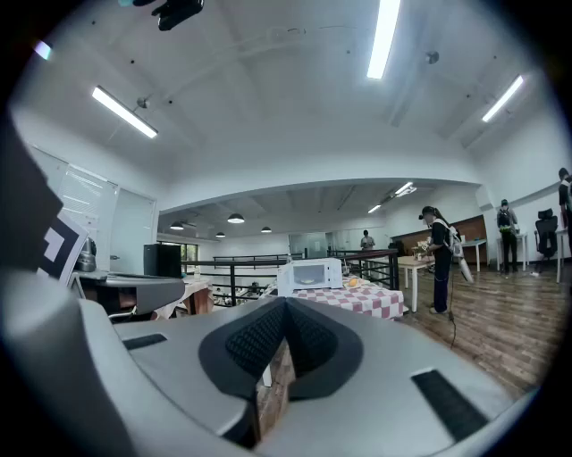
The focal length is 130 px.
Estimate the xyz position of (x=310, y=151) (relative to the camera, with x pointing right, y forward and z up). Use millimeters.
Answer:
(432, 2083, 1301)

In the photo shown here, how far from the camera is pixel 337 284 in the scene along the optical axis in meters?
1.055

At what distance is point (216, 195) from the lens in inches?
88.37

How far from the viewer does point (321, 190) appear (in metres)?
4.218

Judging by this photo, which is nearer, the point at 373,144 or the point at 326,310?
the point at 326,310

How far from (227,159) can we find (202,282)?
85.34 inches

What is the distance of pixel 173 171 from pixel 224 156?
150.9cm

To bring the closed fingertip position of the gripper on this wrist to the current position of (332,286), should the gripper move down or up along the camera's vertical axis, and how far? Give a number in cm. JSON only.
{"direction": "down", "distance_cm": 45.6}

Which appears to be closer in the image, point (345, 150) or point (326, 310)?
point (326, 310)

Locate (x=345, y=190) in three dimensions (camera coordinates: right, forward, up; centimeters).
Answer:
(201.7, 419.3, 124.6)

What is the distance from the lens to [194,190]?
2.351 metres

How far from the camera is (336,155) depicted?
201.0 centimetres

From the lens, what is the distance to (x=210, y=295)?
167.0cm

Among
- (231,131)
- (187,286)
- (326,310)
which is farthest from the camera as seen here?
(231,131)

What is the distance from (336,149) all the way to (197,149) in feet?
9.473

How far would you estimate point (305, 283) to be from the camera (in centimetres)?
116.7

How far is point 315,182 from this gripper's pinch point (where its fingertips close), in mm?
2115

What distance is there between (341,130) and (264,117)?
1.457 m

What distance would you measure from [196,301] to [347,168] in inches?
122.46

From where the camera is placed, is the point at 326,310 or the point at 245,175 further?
the point at 245,175

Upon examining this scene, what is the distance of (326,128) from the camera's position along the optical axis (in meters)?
2.080

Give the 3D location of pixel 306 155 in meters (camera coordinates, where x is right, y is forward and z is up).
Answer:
(0.352, 2.084, 1.210)

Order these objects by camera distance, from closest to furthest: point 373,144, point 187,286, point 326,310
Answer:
point 326,310, point 187,286, point 373,144

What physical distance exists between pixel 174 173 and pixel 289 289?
11.619 ft

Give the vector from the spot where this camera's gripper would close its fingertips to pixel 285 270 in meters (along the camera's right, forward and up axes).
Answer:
(0.010, 0.808, -0.243)

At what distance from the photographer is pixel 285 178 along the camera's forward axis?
2.082 meters

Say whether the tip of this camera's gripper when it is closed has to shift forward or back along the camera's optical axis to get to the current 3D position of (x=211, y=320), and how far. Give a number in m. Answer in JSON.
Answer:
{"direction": "back", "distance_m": 0.045}
